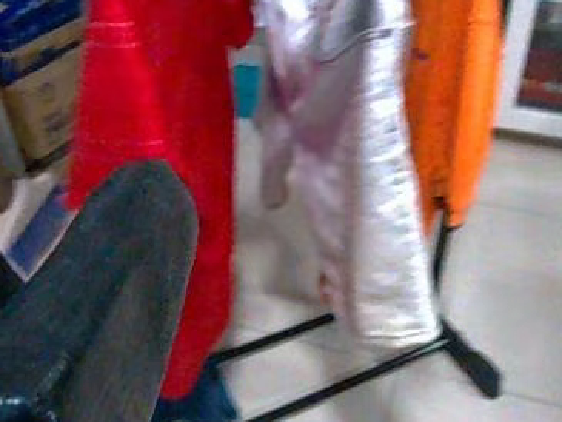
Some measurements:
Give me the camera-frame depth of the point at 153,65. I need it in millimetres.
531 millimetres
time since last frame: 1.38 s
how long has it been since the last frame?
it's been 1.38 s since the last frame.
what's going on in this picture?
a blurry close view of red, shiny silvery and orange clothes hanging above a black metal stand on a pale tiled floor, with a dark gripper finger at the lower left.
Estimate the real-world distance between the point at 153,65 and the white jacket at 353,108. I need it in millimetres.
178 millimetres
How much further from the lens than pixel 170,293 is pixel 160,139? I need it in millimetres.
439 millimetres
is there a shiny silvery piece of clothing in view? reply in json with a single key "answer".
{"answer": "yes"}
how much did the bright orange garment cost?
can't tell from the photo
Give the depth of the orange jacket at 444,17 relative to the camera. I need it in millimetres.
560 millimetres
